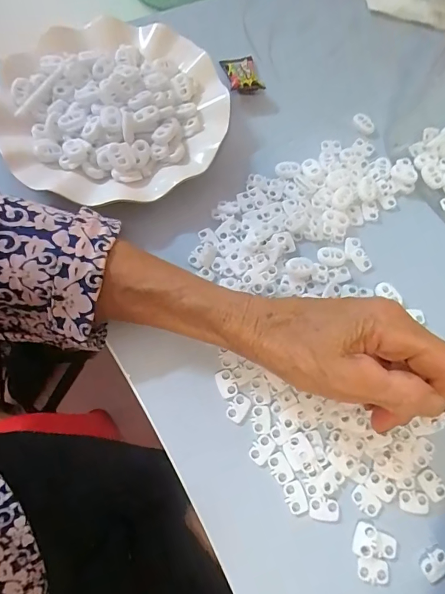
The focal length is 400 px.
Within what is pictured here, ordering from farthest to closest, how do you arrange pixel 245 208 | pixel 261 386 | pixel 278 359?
pixel 245 208
pixel 261 386
pixel 278 359

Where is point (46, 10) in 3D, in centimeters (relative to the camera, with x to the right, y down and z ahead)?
(-28.5, -46.5, 65.4)

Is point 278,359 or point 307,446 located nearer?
point 278,359

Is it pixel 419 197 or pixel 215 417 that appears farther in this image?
pixel 419 197

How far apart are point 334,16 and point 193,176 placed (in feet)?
0.856

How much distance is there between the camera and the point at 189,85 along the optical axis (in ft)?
1.123

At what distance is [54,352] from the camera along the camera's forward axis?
0.969 meters

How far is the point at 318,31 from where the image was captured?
0.405 metres

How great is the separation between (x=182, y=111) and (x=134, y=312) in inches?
7.27

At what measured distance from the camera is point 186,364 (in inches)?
10.96

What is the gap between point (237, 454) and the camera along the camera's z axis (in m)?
0.259

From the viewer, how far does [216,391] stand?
0.271m

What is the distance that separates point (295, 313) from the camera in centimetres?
22.4

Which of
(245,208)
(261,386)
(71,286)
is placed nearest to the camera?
(71,286)

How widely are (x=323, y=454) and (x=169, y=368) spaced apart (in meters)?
0.116

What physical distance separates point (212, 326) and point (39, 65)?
282 millimetres

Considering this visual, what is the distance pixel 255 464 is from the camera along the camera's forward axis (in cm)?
25.6

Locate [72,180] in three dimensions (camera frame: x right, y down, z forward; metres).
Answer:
(-0.115, -0.089, 0.308)

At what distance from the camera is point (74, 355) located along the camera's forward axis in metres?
0.978

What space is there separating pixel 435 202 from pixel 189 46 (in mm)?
252

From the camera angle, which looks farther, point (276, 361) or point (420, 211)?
point (420, 211)

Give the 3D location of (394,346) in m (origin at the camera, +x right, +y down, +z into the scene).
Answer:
(0.091, 0.026, 0.214)

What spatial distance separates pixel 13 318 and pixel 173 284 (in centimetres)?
12.7
